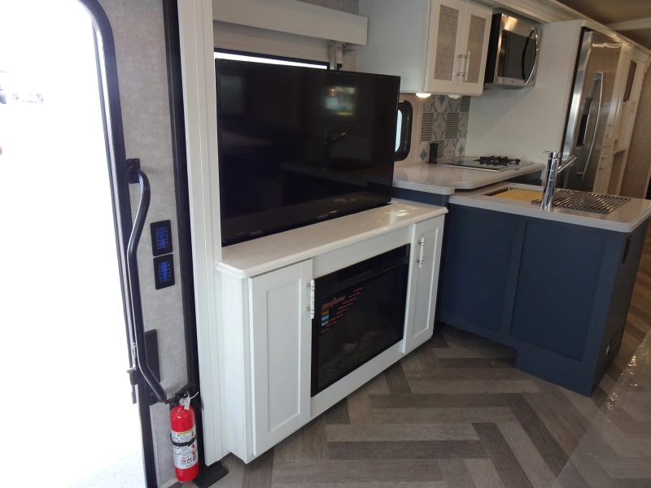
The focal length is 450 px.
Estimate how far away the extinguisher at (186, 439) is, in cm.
155.0
